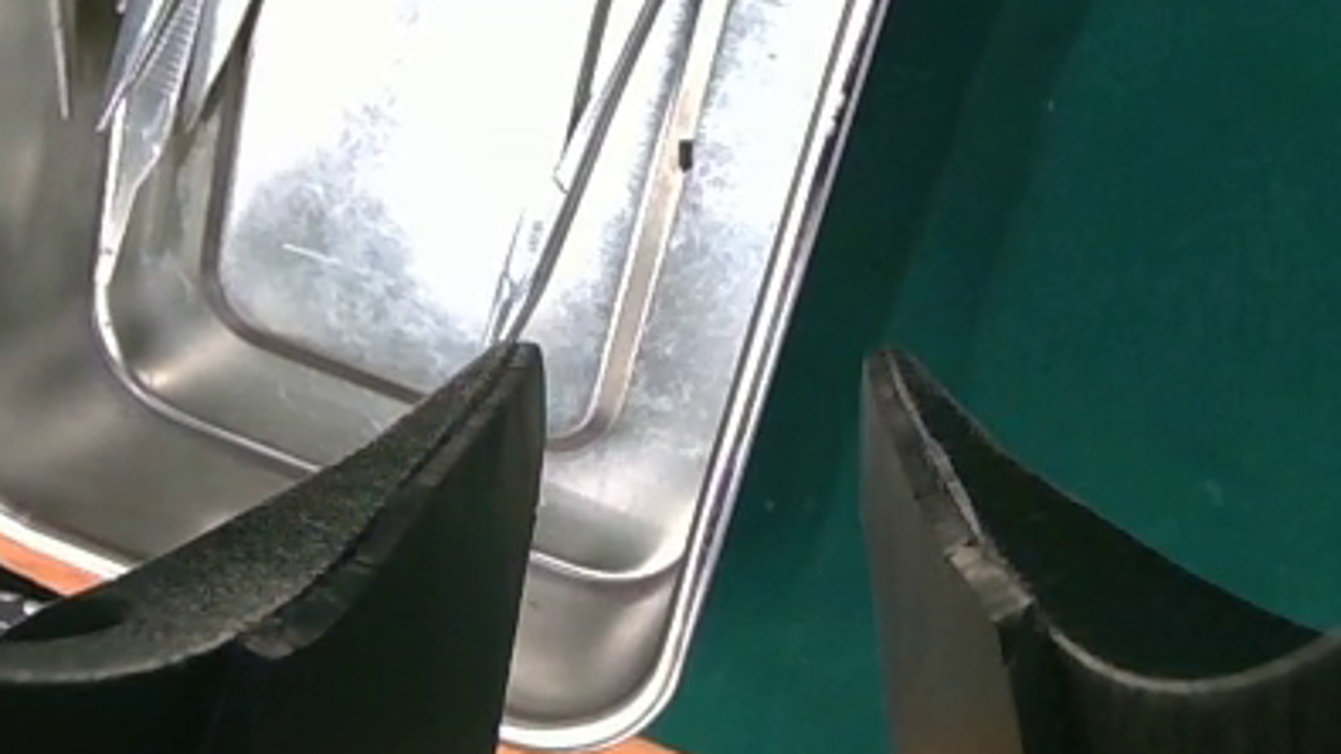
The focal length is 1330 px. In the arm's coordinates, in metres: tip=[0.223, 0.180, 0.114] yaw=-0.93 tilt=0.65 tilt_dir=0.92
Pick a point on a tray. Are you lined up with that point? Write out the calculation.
Tray: at (307, 270)
Going straight down, the gripper lands at: (788, 256)
Gap right in the image ~ -0.110 m
Gap up in the image ~ -0.022 m
Image right, in the arm's axes = (cos(yaw), sin(yaw)) = (cos(-0.93), sin(-0.93)) = (0.598, -0.802)
Image up, in the arm's axes = (-sin(yaw), cos(yaw)) = (0.802, 0.598)
Move = gap right * image right + gap up * image up = -0.110 * (0.598, -0.802) + (-0.022) * (0.802, 0.598) = (-0.083, 0.075) m
New position = tip + move = (0.223, 0.180) + (-0.083, 0.075) = (0.140, 0.255) m
Length of the move = sqrt((-0.083)**2 + 0.075**2) = 0.112 m
Lined up (within 0.02 m)? 0.112 >= 0.02, so no
